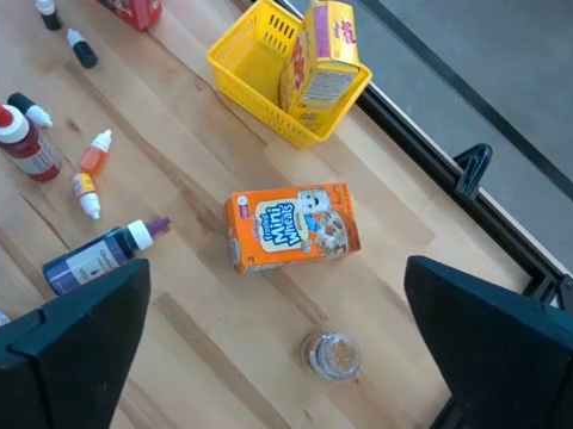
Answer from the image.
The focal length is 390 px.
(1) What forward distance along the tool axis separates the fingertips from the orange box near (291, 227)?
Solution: ~0.251m
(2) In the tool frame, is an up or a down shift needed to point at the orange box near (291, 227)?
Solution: Down
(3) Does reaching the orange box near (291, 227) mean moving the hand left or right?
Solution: Right
